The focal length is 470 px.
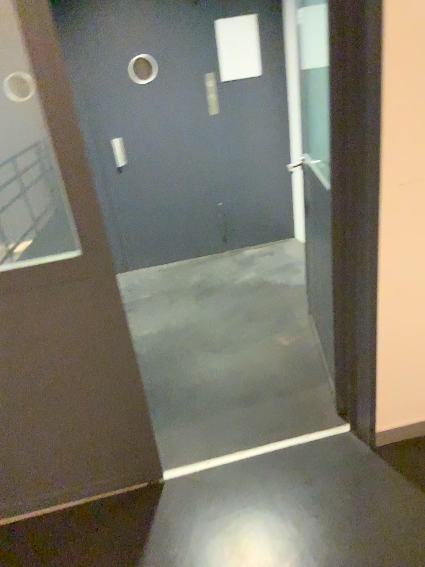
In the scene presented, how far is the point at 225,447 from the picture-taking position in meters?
2.06

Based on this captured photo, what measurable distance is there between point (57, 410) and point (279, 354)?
1304 millimetres

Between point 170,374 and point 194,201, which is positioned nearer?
point 170,374

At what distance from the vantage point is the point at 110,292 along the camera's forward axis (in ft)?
5.25

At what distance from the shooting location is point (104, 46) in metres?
3.37

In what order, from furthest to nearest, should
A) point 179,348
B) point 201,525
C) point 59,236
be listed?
point 179,348, point 201,525, point 59,236

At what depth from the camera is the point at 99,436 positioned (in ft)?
6.03

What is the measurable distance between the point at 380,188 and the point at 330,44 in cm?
52

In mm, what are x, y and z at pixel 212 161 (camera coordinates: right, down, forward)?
(9, -952, 3863)

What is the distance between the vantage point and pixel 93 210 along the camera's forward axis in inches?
58.2

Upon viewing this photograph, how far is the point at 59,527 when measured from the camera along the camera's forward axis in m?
1.80

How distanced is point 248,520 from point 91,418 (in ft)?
2.28

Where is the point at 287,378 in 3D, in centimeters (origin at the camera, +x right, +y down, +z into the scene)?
(40, 53, 243)

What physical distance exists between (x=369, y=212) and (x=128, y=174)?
2586 mm

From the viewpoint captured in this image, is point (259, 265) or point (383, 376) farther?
point (259, 265)

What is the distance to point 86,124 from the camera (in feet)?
11.7

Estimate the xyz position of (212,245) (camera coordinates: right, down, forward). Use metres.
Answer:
(0.01, -0.28, 4.16)

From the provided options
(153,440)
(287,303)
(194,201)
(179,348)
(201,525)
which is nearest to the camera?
(201,525)

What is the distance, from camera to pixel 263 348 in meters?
2.72

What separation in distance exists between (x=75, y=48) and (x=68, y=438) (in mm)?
2737

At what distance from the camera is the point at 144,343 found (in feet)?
9.59

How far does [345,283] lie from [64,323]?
3.58ft

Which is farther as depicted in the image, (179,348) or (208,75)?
(208,75)
